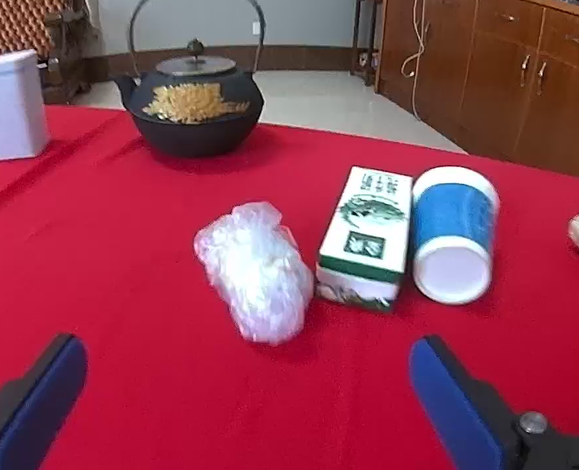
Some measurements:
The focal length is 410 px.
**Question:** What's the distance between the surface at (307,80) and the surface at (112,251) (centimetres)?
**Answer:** 236.3cm.

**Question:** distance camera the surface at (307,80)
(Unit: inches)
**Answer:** 95.0in.

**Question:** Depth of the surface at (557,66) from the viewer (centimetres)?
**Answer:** 108.4cm.

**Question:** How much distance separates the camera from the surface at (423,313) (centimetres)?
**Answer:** 25.4cm.

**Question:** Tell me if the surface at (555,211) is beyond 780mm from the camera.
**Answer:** Nope.

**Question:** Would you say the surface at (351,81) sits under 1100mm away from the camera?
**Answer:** Nope.

